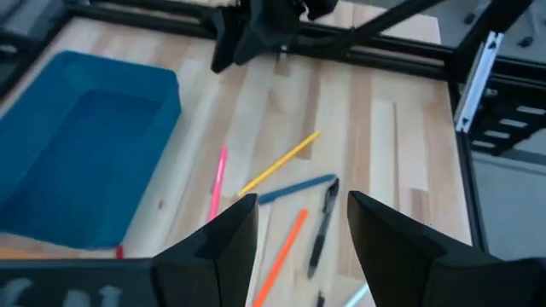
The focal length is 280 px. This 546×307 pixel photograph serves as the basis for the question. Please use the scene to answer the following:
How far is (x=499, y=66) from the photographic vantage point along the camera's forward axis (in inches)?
20.41

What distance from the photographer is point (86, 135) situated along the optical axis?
40.9 cm

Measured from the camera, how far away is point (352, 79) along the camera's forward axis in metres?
0.498

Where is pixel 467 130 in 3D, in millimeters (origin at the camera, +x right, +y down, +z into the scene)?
(321, -43, 459)

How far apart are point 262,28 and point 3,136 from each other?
35.4 centimetres

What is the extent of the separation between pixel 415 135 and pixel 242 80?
30.4 cm

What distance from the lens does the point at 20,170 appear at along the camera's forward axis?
368mm

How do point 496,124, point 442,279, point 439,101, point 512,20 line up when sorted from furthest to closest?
point 496,124
point 439,101
point 512,20
point 442,279

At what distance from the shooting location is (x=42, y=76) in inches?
15.13

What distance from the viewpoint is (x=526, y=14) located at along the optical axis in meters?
1.953

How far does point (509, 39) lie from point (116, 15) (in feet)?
7.839

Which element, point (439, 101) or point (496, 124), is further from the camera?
point (496, 124)

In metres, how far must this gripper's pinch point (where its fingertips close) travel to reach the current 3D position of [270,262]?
0.260

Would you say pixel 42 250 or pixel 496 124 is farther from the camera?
pixel 496 124

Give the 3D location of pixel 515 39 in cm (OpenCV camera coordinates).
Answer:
(164.0, -79.8, 187.0)

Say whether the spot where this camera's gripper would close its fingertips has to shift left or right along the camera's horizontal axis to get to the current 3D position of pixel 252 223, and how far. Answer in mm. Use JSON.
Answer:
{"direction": "left", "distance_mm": 18}

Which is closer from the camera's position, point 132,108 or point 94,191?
point 94,191

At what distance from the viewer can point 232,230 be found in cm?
7.2

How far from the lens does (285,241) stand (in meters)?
0.356

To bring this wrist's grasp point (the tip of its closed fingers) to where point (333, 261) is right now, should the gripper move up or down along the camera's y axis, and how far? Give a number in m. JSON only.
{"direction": "down", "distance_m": 0.114}

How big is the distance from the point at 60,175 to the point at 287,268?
0.333 meters

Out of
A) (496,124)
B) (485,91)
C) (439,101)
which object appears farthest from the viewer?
(496,124)

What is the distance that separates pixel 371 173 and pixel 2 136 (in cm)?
49.4

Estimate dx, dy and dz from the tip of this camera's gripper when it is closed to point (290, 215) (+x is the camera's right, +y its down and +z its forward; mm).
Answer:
(10, 61, 263)

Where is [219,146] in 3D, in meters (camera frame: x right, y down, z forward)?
(-0.084, -0.015, 0.417)

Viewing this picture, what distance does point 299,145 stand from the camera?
0.421m

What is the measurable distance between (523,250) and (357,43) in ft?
4.458
